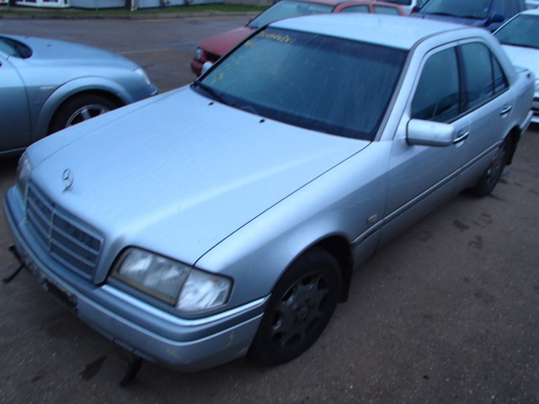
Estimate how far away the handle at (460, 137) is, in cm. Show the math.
Endpoints: (452, 142), (468, 135)
Physical size: about 11.2 cm
Size in pixels = sqrt((468 - 452)^2 + (142 - 135)^2) = 17 px
Focal length: about 440 px
Depth = focal length * physical size / size in pixels = 440 * 11.2 / 17 = 289.9 cm
